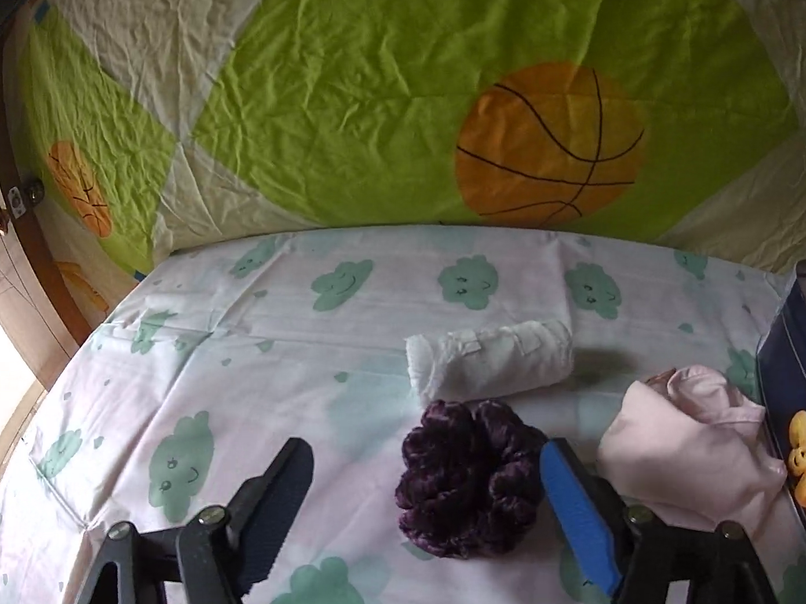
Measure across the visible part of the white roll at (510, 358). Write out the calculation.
Actual span ≈ 7.7 cm
Edges: (409, 372), (572, 351)
Span in the image = √((572 − 409)² + (372 − 351)²) = 164 px
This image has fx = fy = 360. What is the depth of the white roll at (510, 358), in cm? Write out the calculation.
Depth = focal length × actual span ÷ span in the image = 360 × 7.7 ÷ 164 = 16.9 cm
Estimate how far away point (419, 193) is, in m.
0.27
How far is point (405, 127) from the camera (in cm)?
21.9
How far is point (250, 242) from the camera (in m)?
0.33
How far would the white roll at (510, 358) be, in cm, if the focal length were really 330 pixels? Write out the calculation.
Depth = focal length × actual span ÷ span in the image = 330 × 7.7 ÷ 164 = 15.5 cm
